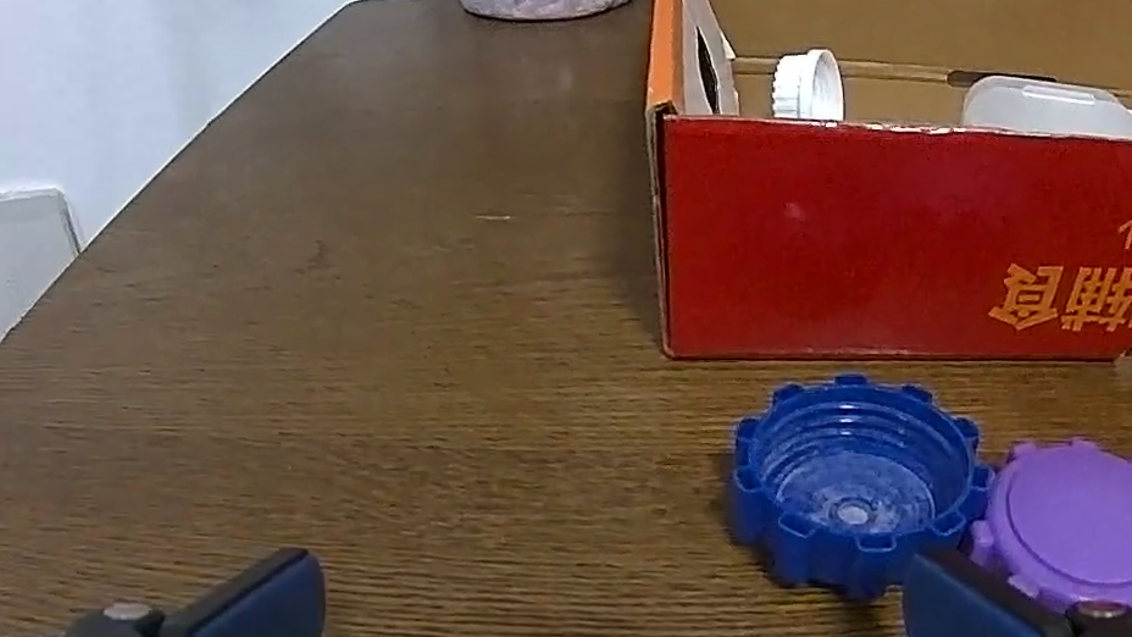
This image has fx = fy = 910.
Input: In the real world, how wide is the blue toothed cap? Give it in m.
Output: about 0.053 metres
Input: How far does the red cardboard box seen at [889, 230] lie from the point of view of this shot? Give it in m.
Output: about 0.214 metres
